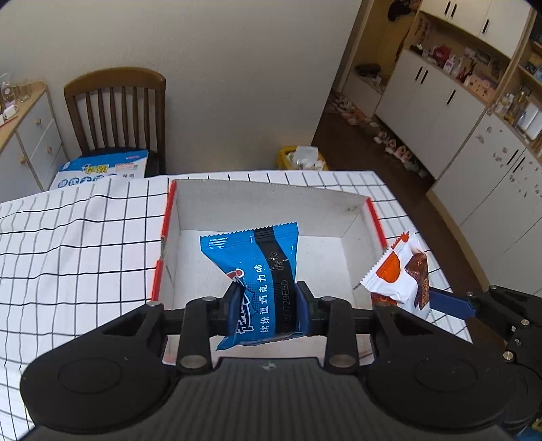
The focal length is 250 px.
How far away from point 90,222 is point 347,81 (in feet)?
9.738

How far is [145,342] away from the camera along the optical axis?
2.56 inches

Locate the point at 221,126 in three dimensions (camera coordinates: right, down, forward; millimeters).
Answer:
(-215, -458, 1093)

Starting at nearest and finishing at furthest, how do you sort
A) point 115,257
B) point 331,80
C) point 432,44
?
point 115,257, point 331,80, point 432,44

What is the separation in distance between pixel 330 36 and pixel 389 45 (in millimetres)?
1960

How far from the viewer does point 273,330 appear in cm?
13.7

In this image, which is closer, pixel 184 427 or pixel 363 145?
pixel 184 427

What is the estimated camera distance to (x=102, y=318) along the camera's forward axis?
0.271m

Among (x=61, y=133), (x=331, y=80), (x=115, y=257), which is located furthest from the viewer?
(x=331, y=80)

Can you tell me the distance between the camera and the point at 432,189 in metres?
1.784

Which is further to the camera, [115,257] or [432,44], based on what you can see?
[432,44]

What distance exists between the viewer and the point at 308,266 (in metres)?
0.384

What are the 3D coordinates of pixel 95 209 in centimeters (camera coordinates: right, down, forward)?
(-28.9, -2.9, 35.4)

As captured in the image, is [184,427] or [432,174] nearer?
[184,427]

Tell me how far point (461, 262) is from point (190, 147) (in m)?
1.979

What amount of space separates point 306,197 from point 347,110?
8.169 ft

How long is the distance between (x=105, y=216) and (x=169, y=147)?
82.2cm

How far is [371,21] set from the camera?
187.8cm

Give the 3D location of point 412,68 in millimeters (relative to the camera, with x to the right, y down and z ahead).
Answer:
(1268, -1378, 1627)

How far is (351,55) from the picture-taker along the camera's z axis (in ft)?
7.406

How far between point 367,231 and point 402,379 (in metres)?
0.319

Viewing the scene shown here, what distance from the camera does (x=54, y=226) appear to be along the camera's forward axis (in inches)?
12.72

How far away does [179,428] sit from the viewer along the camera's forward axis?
3.6 cm
